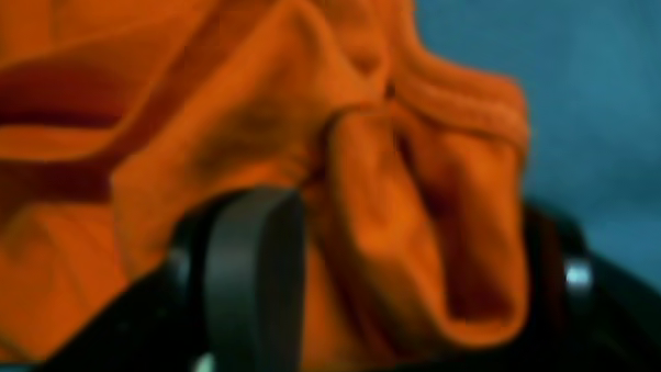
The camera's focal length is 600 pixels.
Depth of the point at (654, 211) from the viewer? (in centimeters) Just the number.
10.7
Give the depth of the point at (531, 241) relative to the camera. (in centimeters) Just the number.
9.1
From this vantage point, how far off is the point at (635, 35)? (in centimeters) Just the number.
11.6
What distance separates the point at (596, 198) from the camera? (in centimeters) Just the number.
11.3
